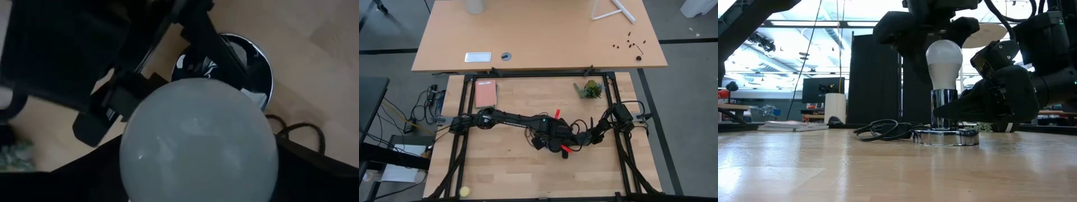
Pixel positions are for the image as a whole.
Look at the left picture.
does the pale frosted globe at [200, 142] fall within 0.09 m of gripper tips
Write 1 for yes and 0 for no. 1
